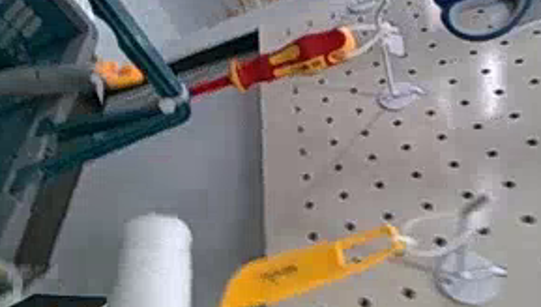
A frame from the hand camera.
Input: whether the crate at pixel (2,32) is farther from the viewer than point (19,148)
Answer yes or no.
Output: Yes
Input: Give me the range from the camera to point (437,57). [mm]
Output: 373 millimeters
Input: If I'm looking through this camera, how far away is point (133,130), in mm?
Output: 260 millimeters
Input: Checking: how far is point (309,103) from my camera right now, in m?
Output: 0.401 meters
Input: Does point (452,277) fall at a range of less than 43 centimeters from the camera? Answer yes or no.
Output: Yes
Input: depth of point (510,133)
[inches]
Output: 11.5 inches
